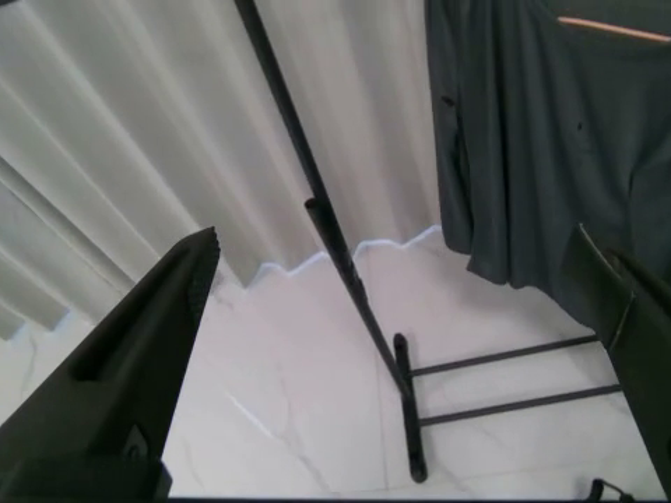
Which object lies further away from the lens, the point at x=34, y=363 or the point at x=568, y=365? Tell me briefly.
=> Farther: the point at x=34, y=363
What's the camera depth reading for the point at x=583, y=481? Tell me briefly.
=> Around 97.4 cm.
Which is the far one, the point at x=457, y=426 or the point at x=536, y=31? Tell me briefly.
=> The point at x=457, y=426 is further away.
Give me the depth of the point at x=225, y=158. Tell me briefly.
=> Somewhere near 132.2 cm.
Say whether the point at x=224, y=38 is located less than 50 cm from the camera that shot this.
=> nope
